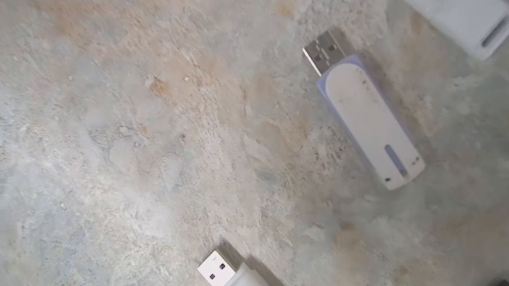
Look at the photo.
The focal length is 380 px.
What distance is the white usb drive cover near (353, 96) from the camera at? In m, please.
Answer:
0.14 meters
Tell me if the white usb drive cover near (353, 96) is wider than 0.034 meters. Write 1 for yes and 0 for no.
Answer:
0
